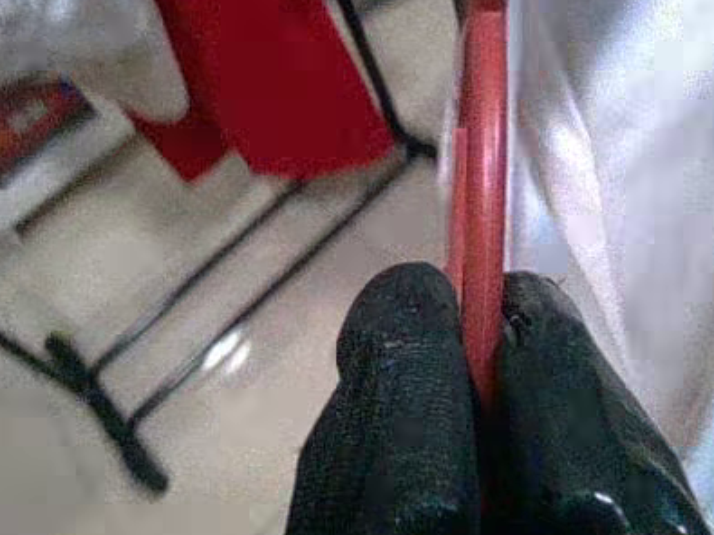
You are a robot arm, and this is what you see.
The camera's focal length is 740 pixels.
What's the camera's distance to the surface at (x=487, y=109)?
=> around 3.4 inches
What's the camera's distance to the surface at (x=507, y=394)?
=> around 2.8 inches
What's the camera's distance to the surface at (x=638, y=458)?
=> around 2.4 inches
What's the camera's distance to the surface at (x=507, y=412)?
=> around 2.7 inches
